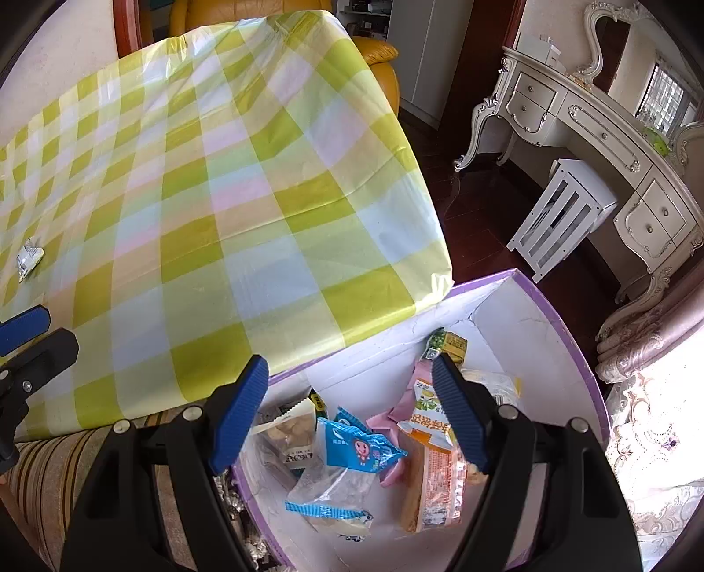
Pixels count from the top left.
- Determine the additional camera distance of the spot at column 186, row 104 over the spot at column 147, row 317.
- 5.5 in.
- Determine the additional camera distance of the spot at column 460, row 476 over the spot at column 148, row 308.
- 1.5 in.
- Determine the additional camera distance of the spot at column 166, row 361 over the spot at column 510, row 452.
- 3.7 in.
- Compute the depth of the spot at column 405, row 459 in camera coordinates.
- 9.1 in.
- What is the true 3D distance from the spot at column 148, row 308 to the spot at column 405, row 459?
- 10.6 in.
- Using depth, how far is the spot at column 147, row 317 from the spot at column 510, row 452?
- 8.7 in.
